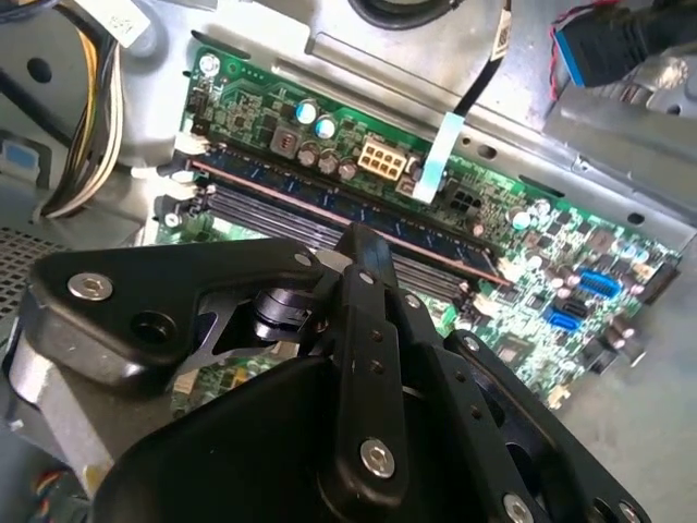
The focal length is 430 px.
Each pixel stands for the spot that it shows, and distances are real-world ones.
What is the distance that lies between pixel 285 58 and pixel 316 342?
0.129 m

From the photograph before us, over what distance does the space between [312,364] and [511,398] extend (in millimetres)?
49

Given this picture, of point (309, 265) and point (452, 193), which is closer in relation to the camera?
point (309, 265)

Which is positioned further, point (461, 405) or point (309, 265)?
point (309, 265)

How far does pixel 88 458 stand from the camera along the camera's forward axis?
60 millimetres

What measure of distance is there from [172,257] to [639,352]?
0.230 meters

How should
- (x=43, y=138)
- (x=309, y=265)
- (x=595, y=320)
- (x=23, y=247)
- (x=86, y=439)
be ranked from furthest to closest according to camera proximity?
(x=595, y=320)
(x=43, y=138)
(x=23, y=247)
(x=309, y=265)
(x=86, y=439)

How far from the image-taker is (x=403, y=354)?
10.5 cm

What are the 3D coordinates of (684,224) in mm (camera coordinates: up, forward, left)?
(18, 212, -167)

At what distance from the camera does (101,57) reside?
0.561 ft

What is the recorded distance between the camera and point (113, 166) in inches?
7.73

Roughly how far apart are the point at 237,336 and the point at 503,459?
63mm

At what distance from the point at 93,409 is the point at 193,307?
0.022 metres

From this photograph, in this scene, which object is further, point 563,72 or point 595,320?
point 595,320

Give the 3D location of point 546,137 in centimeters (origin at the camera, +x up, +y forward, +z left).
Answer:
(5.7, 19.7, -9.1)

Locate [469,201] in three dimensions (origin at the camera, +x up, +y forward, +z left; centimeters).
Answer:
(2.6, 18.8, -5.3)

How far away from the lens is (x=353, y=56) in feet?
0.602

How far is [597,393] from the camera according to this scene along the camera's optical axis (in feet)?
0.768

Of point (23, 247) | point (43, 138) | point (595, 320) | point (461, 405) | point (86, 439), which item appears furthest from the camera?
point (595, 320)

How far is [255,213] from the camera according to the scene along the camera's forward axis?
19.8 cm

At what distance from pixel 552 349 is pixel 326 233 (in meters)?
0.143

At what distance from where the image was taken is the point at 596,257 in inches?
8.28

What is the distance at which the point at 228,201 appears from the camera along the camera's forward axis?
19.5 centimetres
